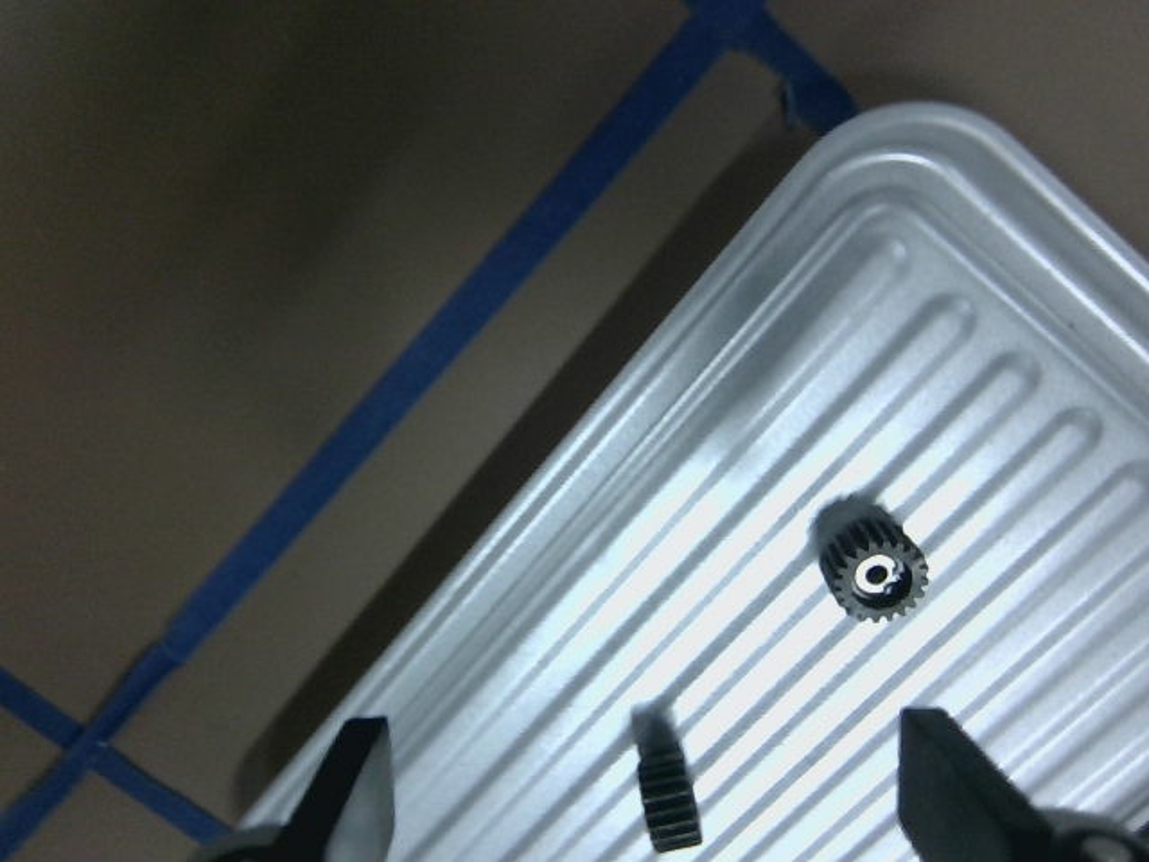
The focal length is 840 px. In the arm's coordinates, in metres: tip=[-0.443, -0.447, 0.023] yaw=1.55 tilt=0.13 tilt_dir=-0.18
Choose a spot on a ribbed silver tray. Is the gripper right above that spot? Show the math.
Ribbed silver tray: pixel (593, 595)
Going straight down, the gripper lands at: (629, 618)
Offset right in the picture: about -0.009 m
Offset up in the picture: about 0.007 m
Picture right, in the arm's axes = (cos(yaw), sin(yaw)) = (cos(1.55), sin(1.55)) = (0.021, 1.000)
Picture up, in the arm's axes = (-sin(yaw), cos(yaw)) = (-1.000, 0.021)
Move = offset right * picture right + offset up * picture up = -0.009 * (0.021, 1.000) + 0.007 * (-1.000, 0.021) = (-0.007, -0.009) m
Goal = tip + move = (-0.443, -0.447) + (-0.007, -0.009) = (-0.450, -0.456) m
Length of the move = sqrt((-0.007)^2 + (-0.009)^2) = 0.011 m
Lined up (within 0.02 m)? 0.011 < 0.02, so yes
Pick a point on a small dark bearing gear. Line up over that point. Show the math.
Small dark bearing gear: pixel (871, 575)
Going straight down, the gripper lands at: (629, 618)
Offset right in the picture: about 0.057 m
Offset up in the picture: about 0.013 m
Picture right, in the arm's axes = (cos(yaw), sin(yaw)) = (cos(1.55), sin(1.55)) = (0.021, 1.000)
Picture up, in the arm's axes = (-sin(yaw), cos(yaw)) = (-1.000, 0.021)
Move = offset right * picture right + offset up * picture up = 0.057 * (0.021, 1.000) + 0.013 * (-1.000, 0.021) = (-0.012, 0.057) m
Goal = tip + move = (-0.443, -0.447) + (-0.012, 0.057) = (-0.455, -0.390) m
Length of the move = sqrt((-0.012)^2 + 0.057^2) = 0.058 m
Lined up to begin with (within 0.02 m)? 0.058 >= 0.02, so no
